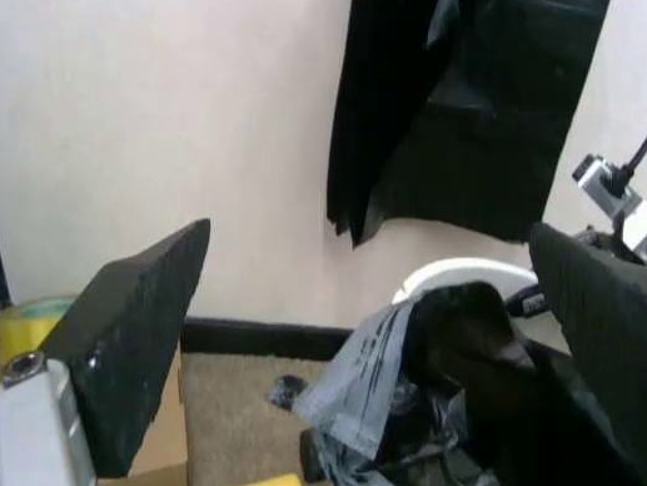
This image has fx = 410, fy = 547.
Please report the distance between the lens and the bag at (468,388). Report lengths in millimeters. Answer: It's about 259 mm away.
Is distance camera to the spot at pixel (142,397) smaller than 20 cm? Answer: Yep
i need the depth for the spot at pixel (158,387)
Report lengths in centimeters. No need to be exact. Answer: Estimated at 10 cm.
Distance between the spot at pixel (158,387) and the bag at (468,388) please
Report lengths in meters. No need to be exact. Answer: Roughly 0.21 m in a straight line.
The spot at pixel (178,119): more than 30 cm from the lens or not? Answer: Yep
